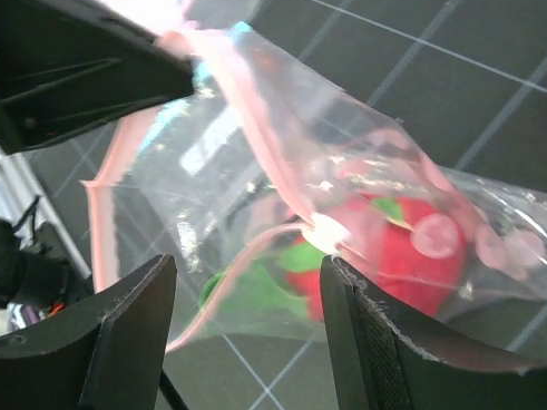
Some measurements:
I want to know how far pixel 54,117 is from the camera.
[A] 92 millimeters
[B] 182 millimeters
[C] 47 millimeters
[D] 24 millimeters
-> B
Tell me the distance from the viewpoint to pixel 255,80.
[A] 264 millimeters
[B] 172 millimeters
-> B
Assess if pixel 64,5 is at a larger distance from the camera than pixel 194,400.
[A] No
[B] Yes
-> A
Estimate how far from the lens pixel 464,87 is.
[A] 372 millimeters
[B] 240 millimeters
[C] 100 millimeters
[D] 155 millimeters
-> A
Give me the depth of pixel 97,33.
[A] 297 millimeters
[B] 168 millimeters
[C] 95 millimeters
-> B
